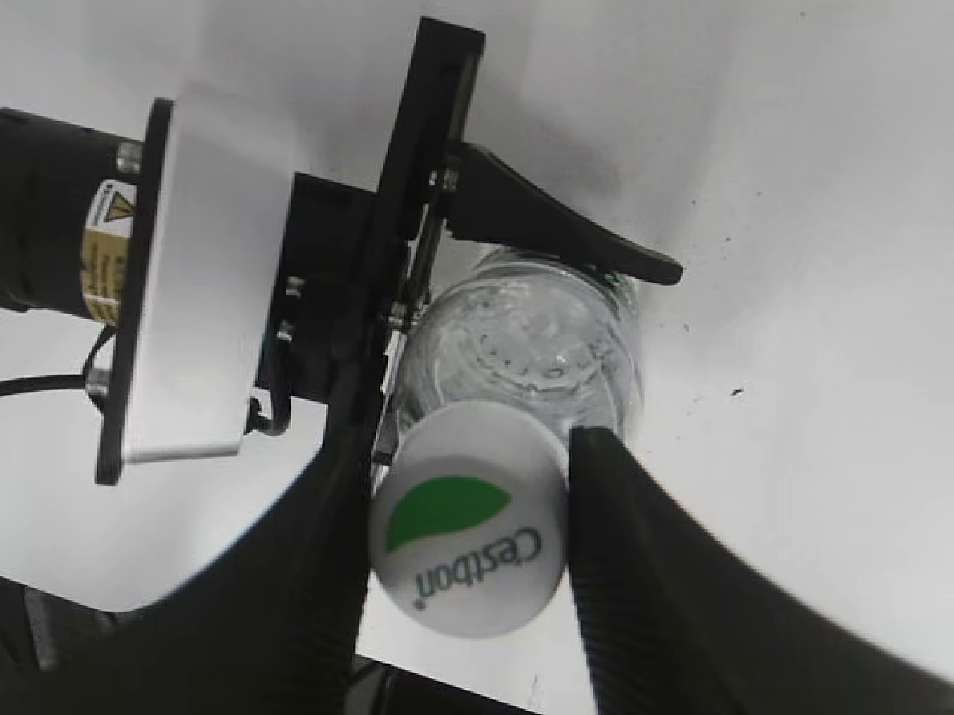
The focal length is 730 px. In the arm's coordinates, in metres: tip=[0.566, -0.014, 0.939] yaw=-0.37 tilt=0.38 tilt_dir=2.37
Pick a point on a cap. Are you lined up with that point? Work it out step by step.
Cap: pixel (471, 545)
Spot straight below the gripper: (473, 483)
Offset right in the image ≈ 0.007 m
Offset up in the image ≈ 0.002 m
Image right, in the arm's axes = (cos(yaw), sin(yaw)) = (cos(-0.37), sin(-0.37)) = (0.932, -0.362)
Image up, in the arm's axes = (-sin(yaw), cos(yaw)) = (0.362, 0.932)
Move = offset right × image right + offset up × image up = 0.007 × (0.932, -0.362) + 0.002 × (0.362, 0.932) = (0.007, -0.001) m
Goal = tip + move = (0.566, -0.014) + (0.007, -0.001) = (0.573, -0.015) m
Distance to move = √(0.007² + (-0.001)²) = 0.007 m
Lined up (within 0.02 m)? 0.007 < 0.02, so yes
